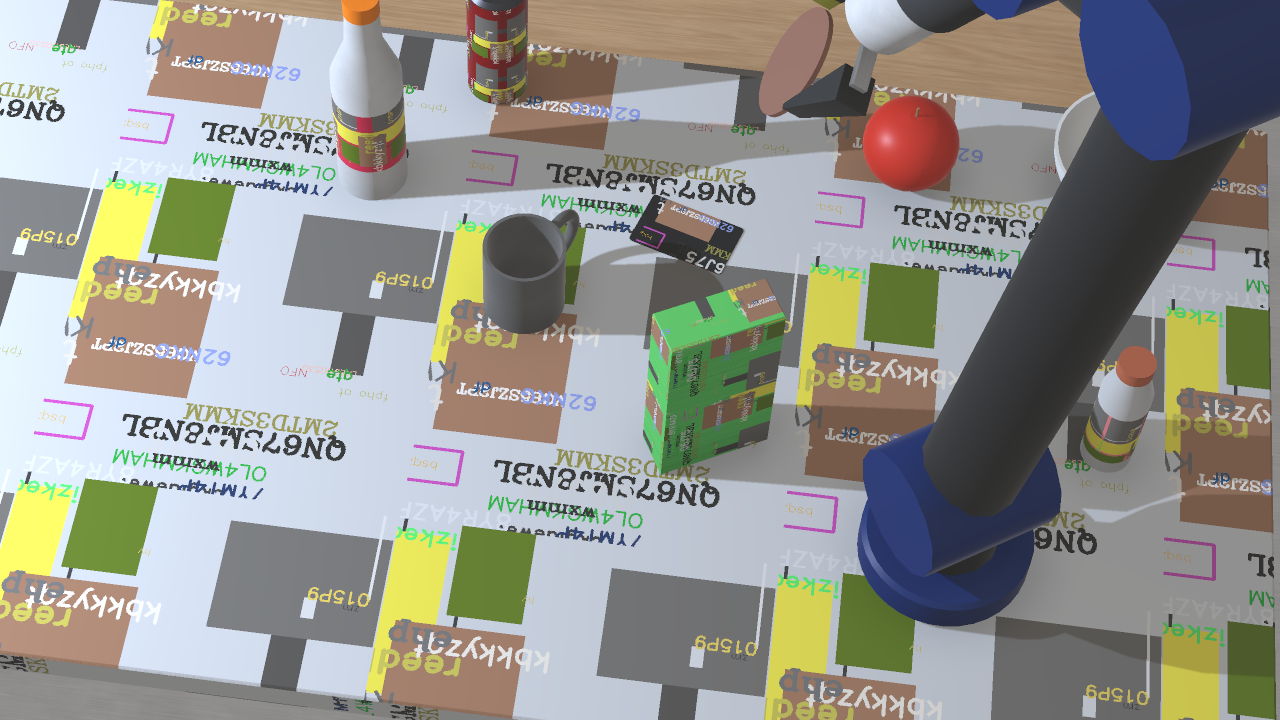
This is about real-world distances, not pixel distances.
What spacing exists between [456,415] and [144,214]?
0.338m

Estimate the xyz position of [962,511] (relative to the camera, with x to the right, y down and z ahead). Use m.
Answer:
(0.241, 0.113, 1.953)

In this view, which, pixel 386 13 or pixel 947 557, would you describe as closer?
pixel 947 557

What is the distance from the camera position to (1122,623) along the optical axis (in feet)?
6.782

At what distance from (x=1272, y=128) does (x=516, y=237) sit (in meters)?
1.508

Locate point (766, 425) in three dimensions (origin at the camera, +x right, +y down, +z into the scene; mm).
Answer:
(103, 53, 2126)

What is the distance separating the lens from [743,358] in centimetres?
202.3

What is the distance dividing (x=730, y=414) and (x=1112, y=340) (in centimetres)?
45.2

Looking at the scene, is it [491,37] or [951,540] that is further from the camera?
[491,37]

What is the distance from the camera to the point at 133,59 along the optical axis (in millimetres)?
2338

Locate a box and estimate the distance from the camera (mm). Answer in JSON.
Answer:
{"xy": [712, 375], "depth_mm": 2025}

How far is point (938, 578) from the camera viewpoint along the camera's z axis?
204.3 cm

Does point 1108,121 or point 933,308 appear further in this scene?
point 933,308

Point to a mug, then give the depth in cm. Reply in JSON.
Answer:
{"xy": [526, 270], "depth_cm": 222.5}

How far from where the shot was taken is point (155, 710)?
9.384 ft

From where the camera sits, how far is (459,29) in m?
2.672

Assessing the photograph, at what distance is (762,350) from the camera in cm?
202.4

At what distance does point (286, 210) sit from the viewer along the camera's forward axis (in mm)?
2254

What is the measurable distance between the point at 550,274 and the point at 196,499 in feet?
1.108
